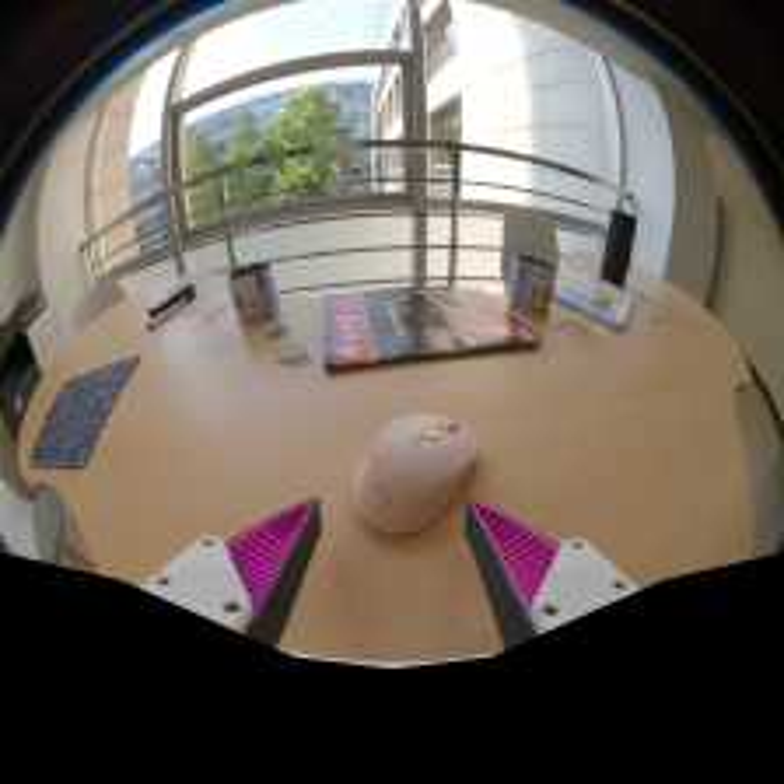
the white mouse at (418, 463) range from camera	8.1 inches
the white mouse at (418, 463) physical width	2.4 inches
